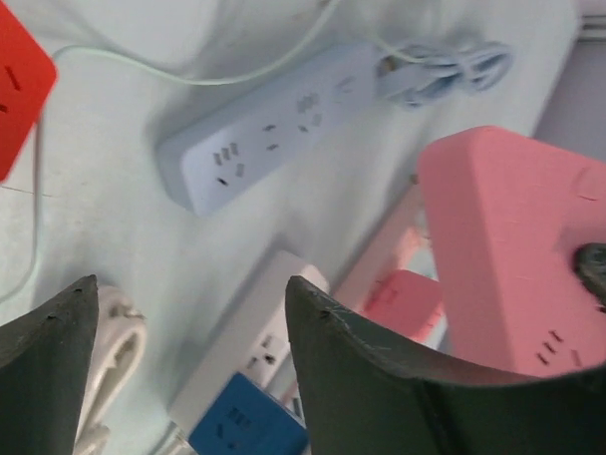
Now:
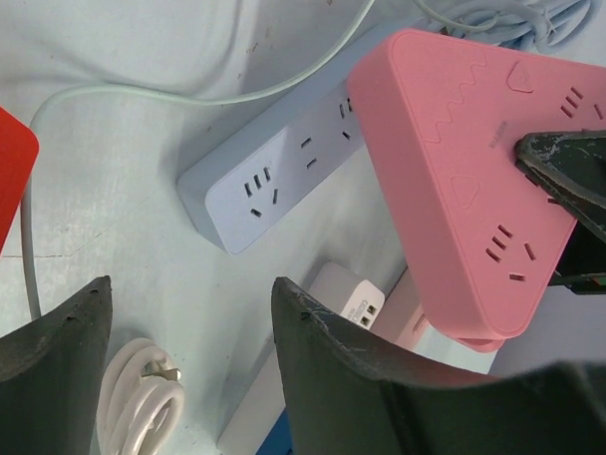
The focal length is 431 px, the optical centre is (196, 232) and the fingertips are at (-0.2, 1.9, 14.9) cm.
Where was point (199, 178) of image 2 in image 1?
[177, 144]
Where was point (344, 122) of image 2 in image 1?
[302, 116]
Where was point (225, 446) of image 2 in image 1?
[177, 411]
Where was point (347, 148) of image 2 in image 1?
[303, 141]
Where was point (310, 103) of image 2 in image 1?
[276, 97]
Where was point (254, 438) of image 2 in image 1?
[204, 401]
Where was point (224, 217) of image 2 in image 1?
[195, 180]
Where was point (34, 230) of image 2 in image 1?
[41, 157]
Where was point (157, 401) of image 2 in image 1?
[119, 335]
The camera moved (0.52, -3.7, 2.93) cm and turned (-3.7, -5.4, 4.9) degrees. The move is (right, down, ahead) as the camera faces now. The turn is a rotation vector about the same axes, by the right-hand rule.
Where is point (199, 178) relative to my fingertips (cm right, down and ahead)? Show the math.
Match in image 1: (177, 144)
Lens distortion: small
Corrected for the turn = (177, 144) rotated by (3.7, 5.4, -4.9) degrees = (209, 115)
Parallax in y = 115 - 178 = -63 px
Pixels from centre = 115 - 232 = -117 px
Depth = (focal length * move down - pixels from centre * move ahead) / parallax = (431 * (-3.7) - (-117) * 2.93) / (-63) = (-1594.7 - (-342.81)) / (-63) = -1251.89 / (-63) = 19.9 cm
Right of the camera = (x - centre x) * depth / focal length = (199 - 196) * 19.9 / 431 = 0.1 cm
Down from the camera = (y - centre y) * depth / focal length = (178 - 232) * 19.9 / 431 = -2.5 cm
From the fingertips = (right, down, depth) - fingertips = (0.1, -2.5, 19.9) - (-0.2, 1.9, 14.9) = (0.3, -4.4, 5.0) cm
Between the fingers? no
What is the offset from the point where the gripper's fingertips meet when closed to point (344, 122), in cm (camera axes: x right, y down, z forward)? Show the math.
Match in image 1: (302, 116)
Lens distortion: small
Corrected for the turn = (302, 116) rotated by (3.7, 5.4, -4.9) degrees = (337, 71)
Parallax in y = 71 - 122 = -51 px
Pixels from centre = 71 - 232 = -161 px
Depth = (focal length * move down - pixels from centre * move ahead) / parallax = (431 * (-3.7) - (-161) * 2.93) / (-51) = (-1594.7 - (-471.73)) / (-51) = -1122.97 / (-51) = 22.0 cm
Right of the camera = (x - centre x) * depth / focal length = (344 - 196) * 22.0 / 431 = 7.6 cm
Down from the camera = (y - centre y) * depth / focal length = (122 - 232) * 22.0 / 431 = -5.6 cm
From the fingertips = (right, down, depth) - fingertips = (7.6, -5.6, 22.0) - (-0.2, 1.9, 14.9) = (7.8, -7.5, 7.1) cm
Between the fingers? no
